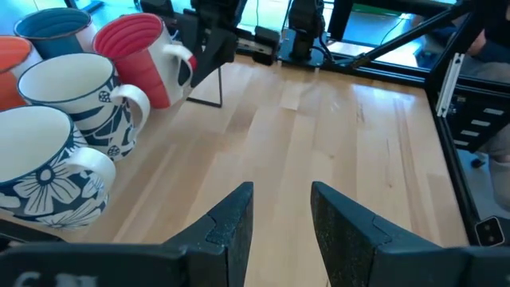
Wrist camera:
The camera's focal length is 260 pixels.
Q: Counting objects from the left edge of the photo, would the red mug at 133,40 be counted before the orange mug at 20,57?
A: no
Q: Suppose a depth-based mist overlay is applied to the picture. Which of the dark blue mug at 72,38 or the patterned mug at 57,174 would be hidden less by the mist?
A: the patterned mug
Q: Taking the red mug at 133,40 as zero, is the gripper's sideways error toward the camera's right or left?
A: right
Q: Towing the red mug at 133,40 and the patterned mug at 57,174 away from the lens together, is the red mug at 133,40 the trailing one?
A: no
